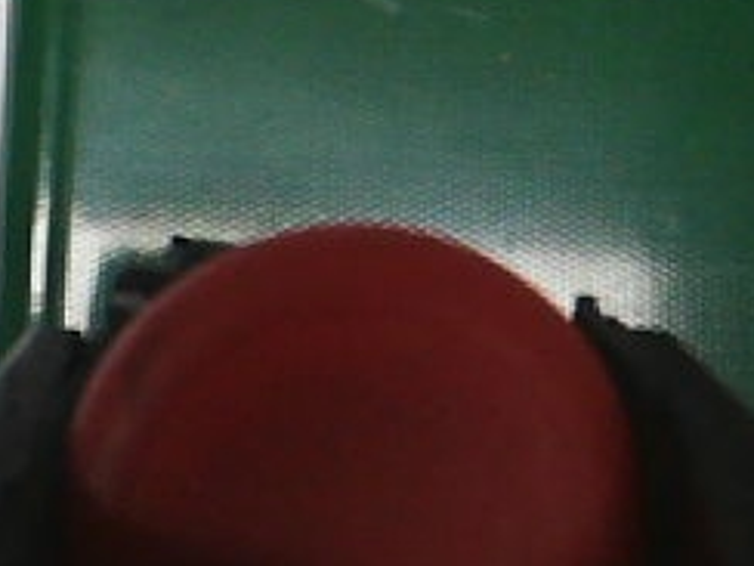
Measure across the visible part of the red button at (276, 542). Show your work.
Actual size ≈ 3.8 cm
Edges: (69, 542), (638, 542)
Size in the image = 638 - 69 = 569 px
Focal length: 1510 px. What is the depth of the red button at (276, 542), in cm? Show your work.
Distance = focal length * actual size / size in the image = 1510 * 3.8 / 569 = 10.1 cm
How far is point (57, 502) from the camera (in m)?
0.10
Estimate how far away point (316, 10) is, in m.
0.20
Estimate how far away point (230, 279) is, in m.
0.11
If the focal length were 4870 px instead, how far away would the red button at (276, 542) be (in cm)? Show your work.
Distance = focal length * actual size / size in the image = 4870 * 3.8 / 569 = 32.5 cm
